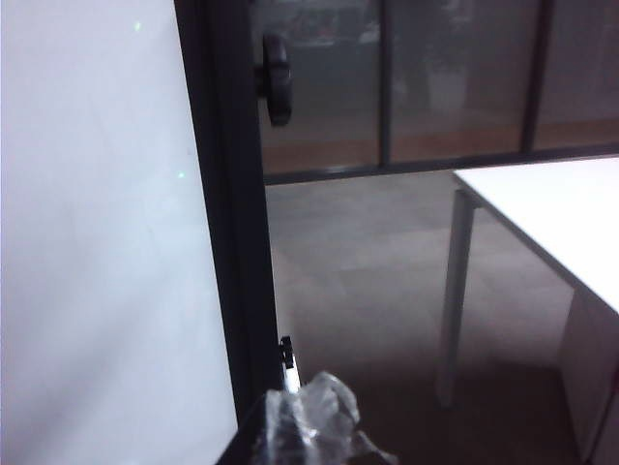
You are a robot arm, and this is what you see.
From the viewpoint of this photo, point (602, 79) is 9.8 ft away.
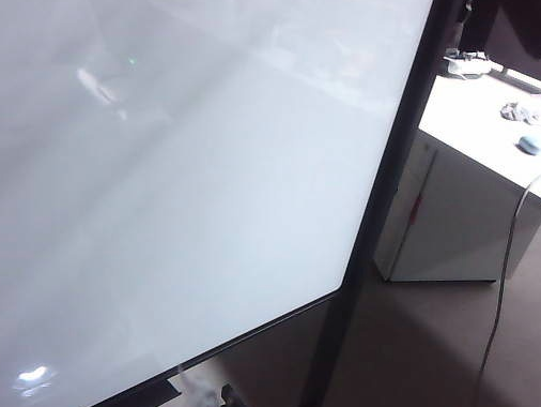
From the viewpoint of this photo, point (417, 289) is 6.2 ft away.
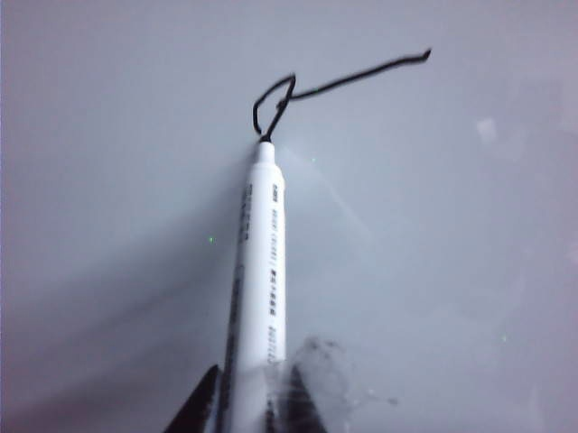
From the viewpoint of this photo, point (243, 352) is 0.3 ft away.
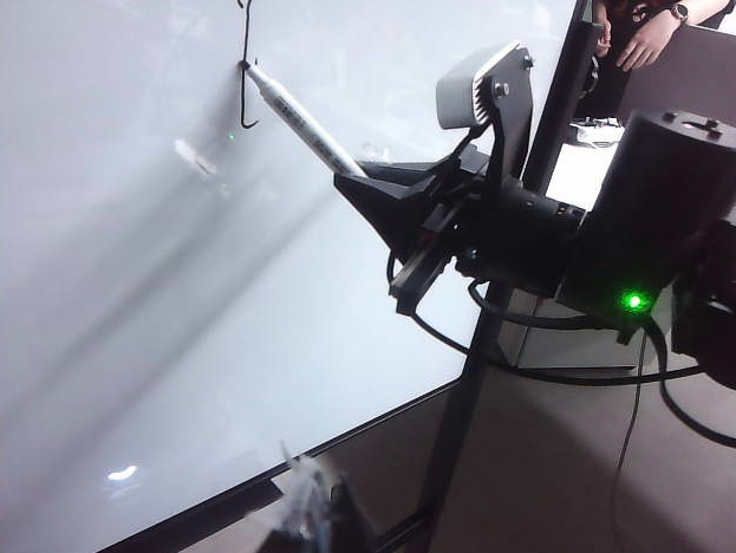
From the viewpoint of this photo, point (580, 441) is 5.4 ft away.
